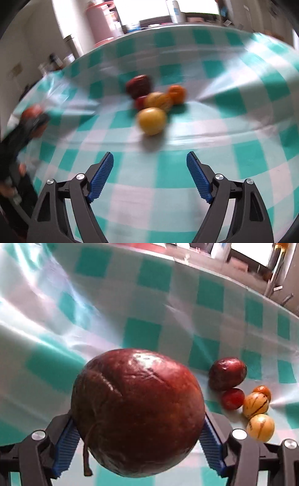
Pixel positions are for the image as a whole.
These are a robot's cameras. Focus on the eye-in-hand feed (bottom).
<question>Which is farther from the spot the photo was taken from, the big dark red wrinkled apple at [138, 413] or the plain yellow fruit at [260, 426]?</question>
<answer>plain yellow fruit</answer>
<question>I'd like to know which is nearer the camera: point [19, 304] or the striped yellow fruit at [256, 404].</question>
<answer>point [19, 304]</answer>
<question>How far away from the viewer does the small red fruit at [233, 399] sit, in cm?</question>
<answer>26.3</answer>
